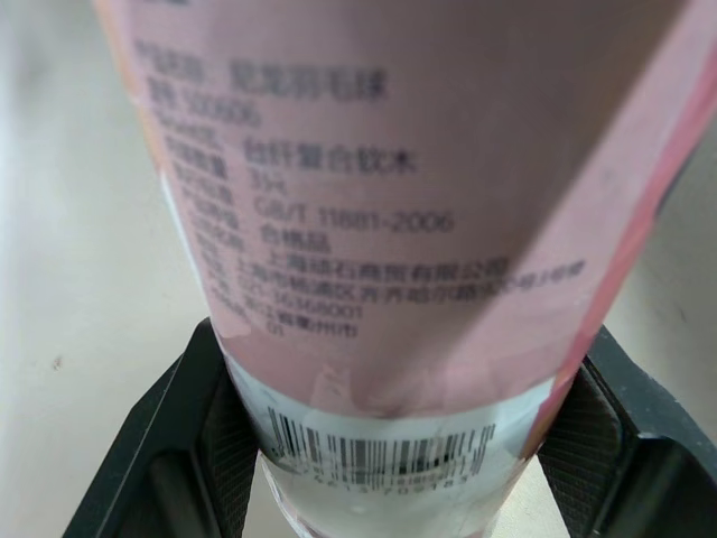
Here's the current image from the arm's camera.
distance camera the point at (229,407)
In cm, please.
6.6 cm
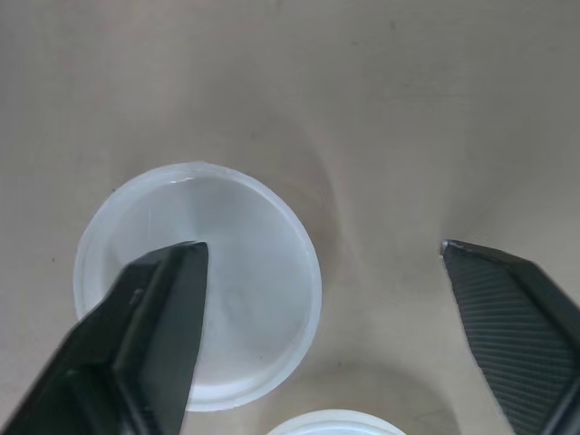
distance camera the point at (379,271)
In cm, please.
10.3 cm
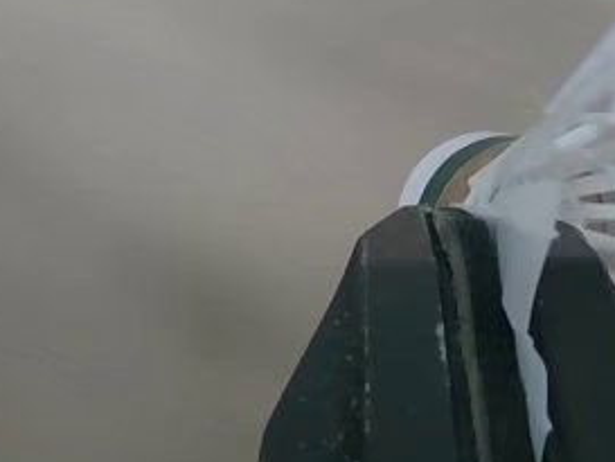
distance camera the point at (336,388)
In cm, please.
6.8 cm
